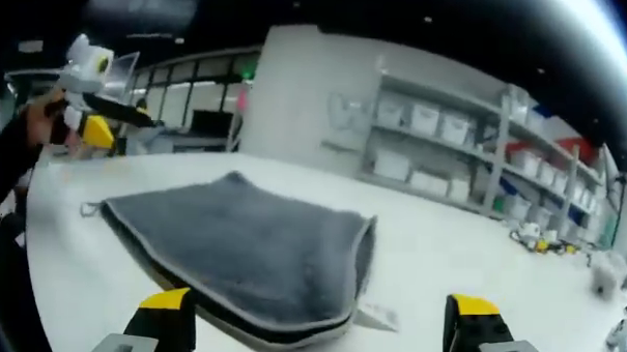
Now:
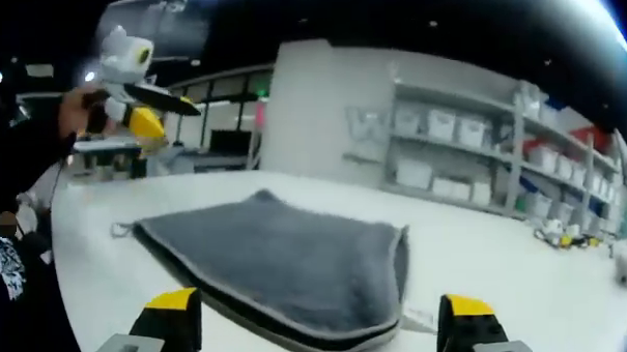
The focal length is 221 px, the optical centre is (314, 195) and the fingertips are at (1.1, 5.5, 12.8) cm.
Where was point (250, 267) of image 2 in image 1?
[206, 250]
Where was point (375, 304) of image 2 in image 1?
[328, 296]
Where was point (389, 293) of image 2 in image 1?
[345, 285]
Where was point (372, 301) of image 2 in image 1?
[325, 292]
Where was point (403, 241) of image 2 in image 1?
[370, 232]
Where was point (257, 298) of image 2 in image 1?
[207, 283]
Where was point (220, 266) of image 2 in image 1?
[176, 248]
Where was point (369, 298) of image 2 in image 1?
[322, 289]
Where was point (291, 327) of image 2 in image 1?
[238, 315]
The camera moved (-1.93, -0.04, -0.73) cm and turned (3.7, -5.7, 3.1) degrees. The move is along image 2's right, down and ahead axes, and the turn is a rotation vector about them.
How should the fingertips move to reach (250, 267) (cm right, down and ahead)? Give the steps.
Match in image 1: (206, 250)
Lens distortion: too large to triangulate
Depth ≈ 21.4 cm
Right of the camera ≈ -6.7 cm
Down from the camera ≈ 7.5 cm
Offset = (right, down, depth) - fingertips = (-6.7, 7.5, 21.4) - (1.1, 5.5, 12.8) = (-7.8, 2.0, 8.6) cm
Between the fingers? no
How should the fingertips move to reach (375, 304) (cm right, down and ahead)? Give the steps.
Match in image 1: (328, 296)
Lens distortion: too large to triangulate
Depth ≈ 16.5 cm
Right of the camera ≈ 5.1 cm
Down from the camera ≈ 9.2 cm
Offset = (right, down, depth) - fingertips = (5.1, 9.2, 16.5) - (1.1, 5.5, 12.8) = (4.0, 3.7, 3.7) cm
Between the fingers? no
